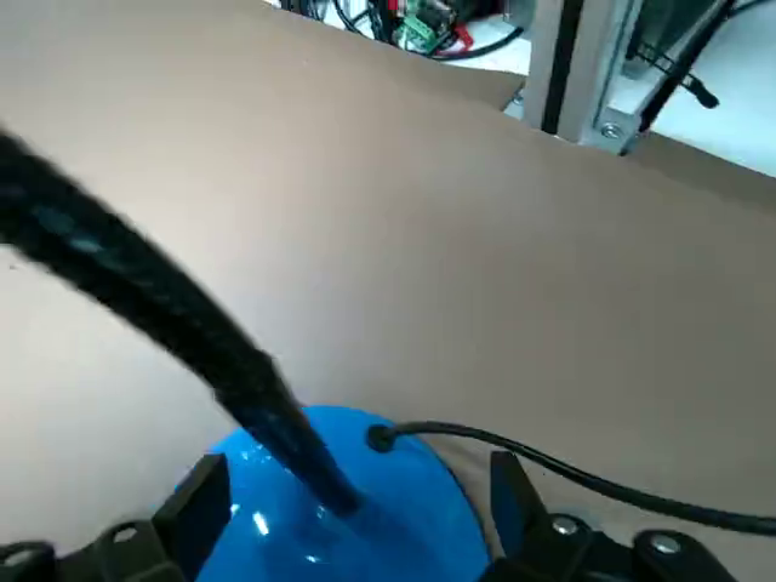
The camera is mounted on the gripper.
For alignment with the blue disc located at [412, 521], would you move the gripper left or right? right
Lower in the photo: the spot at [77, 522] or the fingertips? the spot at [77, 522]
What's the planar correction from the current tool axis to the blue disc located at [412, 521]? right 0.017m, down 0.027m
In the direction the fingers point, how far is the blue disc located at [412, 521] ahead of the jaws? ~0.006m
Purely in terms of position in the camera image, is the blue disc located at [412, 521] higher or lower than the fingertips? lower
